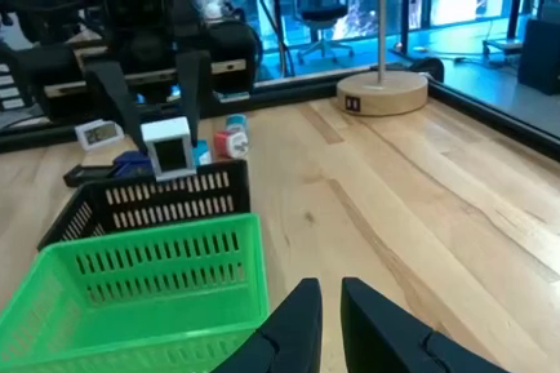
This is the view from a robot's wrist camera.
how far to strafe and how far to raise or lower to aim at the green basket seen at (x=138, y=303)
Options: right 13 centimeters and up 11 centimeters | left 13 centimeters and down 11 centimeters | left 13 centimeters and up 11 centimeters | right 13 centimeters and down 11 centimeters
left 13 centimeters and down 11 centimeters

